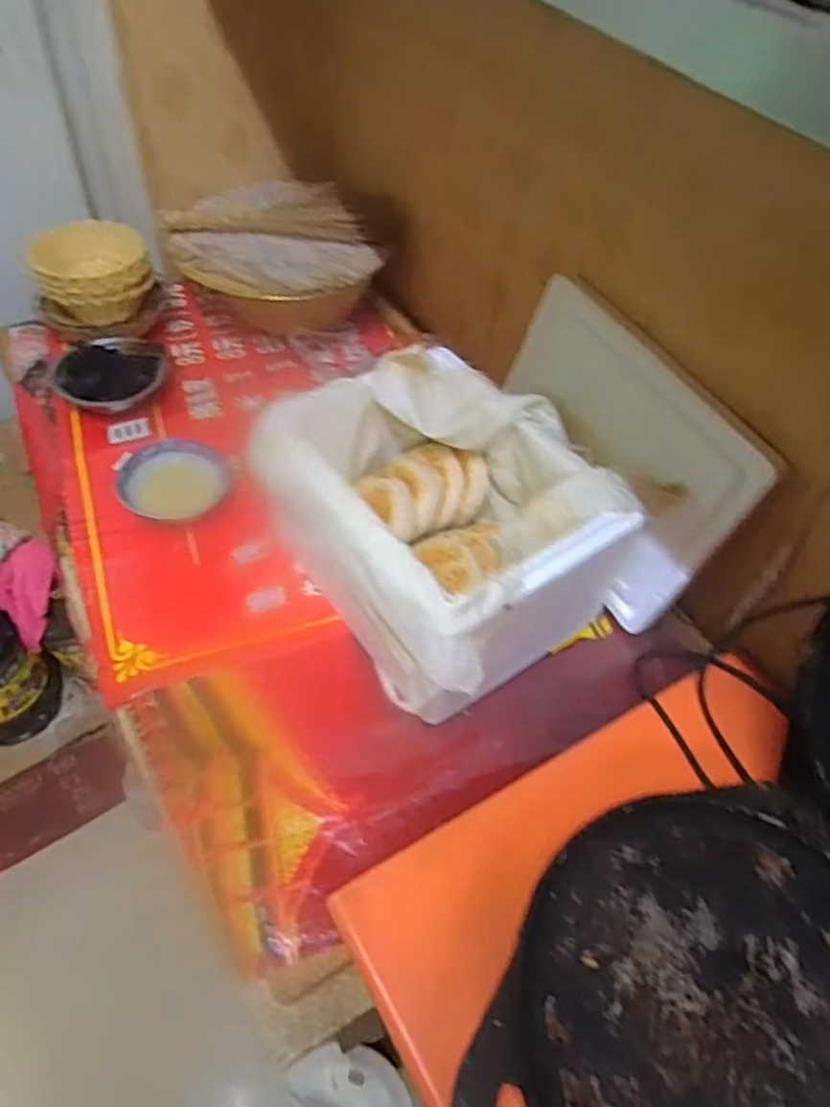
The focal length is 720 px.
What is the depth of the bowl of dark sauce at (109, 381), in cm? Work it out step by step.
Opposite edges: (51, 374), (166, 374)
Actual span ≈ 18.5 cm
Span in the image = 166 - 51 = 115 px
Distance from the camera = focal length * actual span / span in the image = 720 * 18.5 / 115 = 115.8 cm
